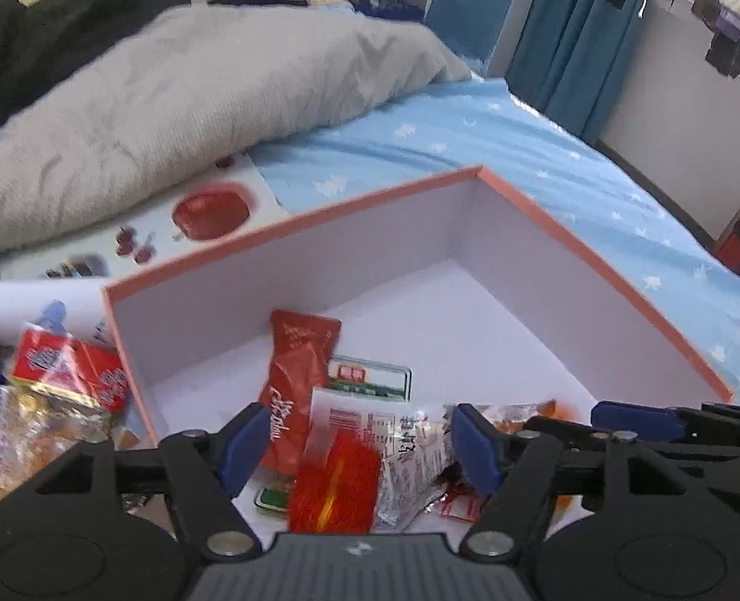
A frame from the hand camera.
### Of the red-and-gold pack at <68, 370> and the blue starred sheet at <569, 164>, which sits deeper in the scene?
the blue starred sheet

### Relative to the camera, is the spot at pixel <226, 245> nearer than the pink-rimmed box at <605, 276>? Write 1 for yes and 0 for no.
1

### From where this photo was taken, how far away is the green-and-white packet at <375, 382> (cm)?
35.2 cm

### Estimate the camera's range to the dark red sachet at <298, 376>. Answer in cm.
31.9 cm

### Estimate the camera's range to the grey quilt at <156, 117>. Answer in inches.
17.0 in

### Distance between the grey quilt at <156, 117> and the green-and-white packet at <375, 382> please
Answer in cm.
38.0 cm

